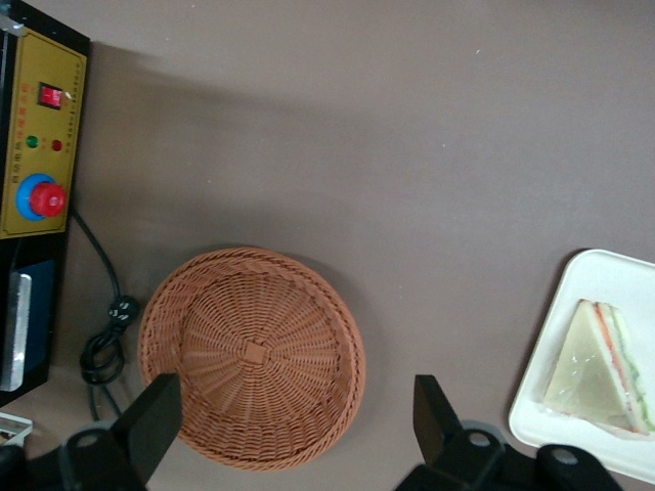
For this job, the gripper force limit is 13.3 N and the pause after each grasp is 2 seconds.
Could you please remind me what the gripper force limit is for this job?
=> The gripper force limit is 13.3 N.
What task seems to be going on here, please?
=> Possibly moving food between containers
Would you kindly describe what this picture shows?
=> A grey surface holds a round woven basket, a wrapped sandwich on a white tray, and a black and yellow control box with a coiled cable, with dark gripper fingers at the bottom edge.
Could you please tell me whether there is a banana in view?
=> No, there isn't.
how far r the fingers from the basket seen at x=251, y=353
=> 38.7 centimetres away.
